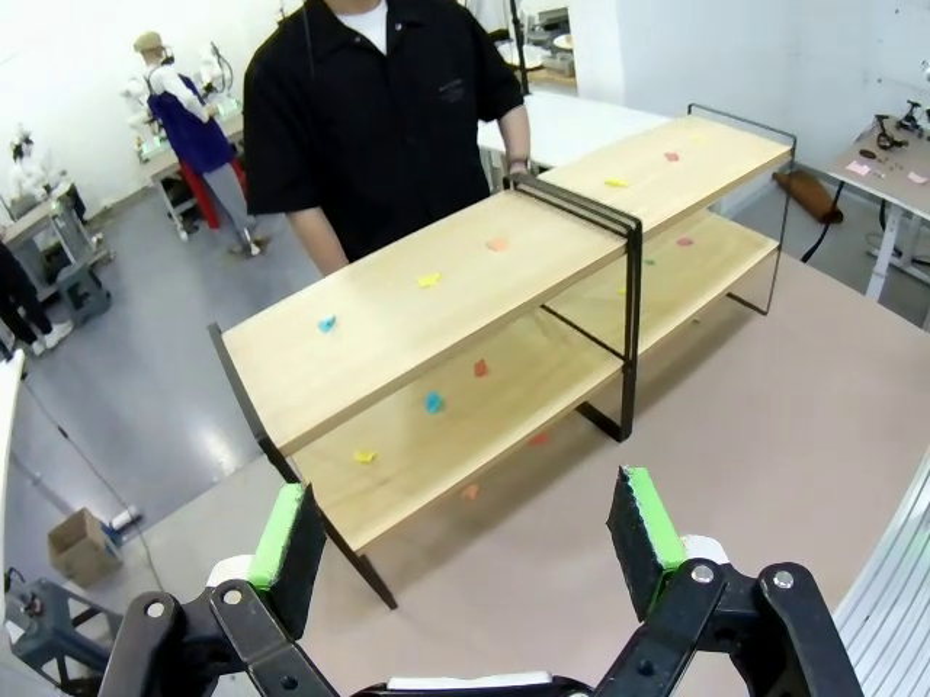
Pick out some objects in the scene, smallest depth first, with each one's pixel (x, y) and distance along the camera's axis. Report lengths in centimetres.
1. blue paper scrap: [435, 404], 64.6 cm
2. white table: [887, 179], 137.9 cm
3. cardboard box: [80, 549], 138.4 cm
4. white table: [564, 129], 167.7 cm
5. gray plastic stool: [82, 291], 285.3 cm

